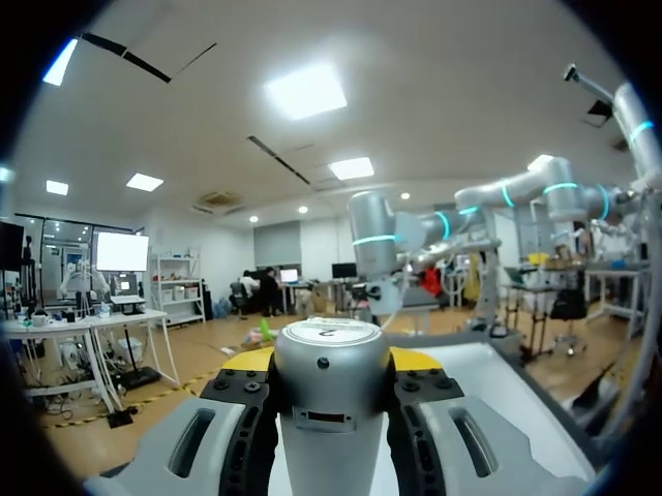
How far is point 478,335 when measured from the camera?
2.142 ft

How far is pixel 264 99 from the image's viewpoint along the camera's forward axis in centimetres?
160.9

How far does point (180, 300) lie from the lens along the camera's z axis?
3.64 meters

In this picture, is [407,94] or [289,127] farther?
[289,127]

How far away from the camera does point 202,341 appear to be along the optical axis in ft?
9.19

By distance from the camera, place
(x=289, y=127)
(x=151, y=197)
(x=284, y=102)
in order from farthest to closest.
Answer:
(x=151, y=197), (x=289, y=127), (x=284, y=102)

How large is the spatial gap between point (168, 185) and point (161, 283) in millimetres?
1890

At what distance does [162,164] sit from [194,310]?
3.35m

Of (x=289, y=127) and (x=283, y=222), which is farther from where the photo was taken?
(x=283, y=222)

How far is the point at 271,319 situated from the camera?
4474mm

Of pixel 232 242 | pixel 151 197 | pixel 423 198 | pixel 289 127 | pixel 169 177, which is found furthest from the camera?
pixel 232 242

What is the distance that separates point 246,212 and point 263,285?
1.78m

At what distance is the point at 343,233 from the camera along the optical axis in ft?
16.89

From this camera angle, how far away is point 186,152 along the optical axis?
2.12m

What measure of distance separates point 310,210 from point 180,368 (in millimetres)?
4101

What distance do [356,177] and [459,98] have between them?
2.28 meters

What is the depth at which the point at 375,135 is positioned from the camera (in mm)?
2411

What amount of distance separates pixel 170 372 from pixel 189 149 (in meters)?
2.66

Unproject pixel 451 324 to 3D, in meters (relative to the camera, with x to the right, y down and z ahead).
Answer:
(1.772, 1.071, 2.914)

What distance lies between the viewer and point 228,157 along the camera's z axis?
8.203ft

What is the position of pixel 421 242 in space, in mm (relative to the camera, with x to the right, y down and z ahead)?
(228, -35, 553)

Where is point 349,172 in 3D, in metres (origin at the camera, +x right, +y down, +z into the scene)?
(0.213, -1.349, 3.367)

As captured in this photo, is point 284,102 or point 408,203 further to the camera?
point 408,203
